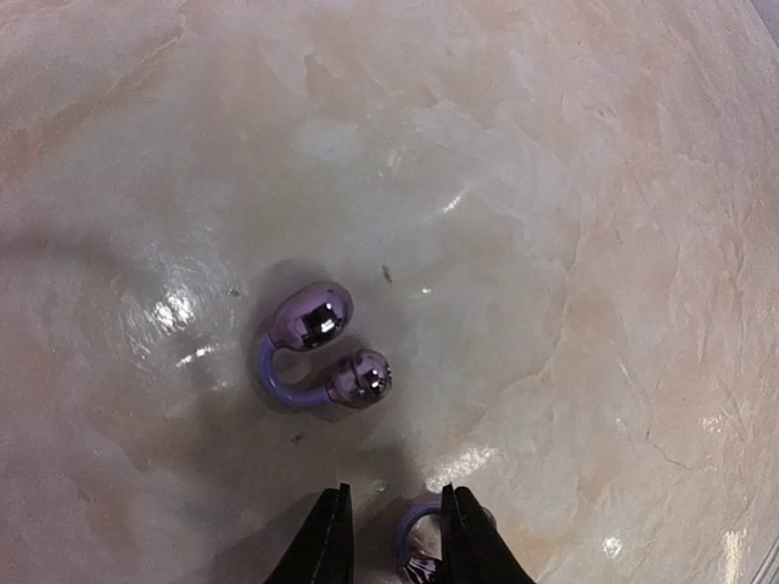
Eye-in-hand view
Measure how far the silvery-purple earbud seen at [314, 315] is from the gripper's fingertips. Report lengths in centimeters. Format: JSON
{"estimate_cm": 5.0}

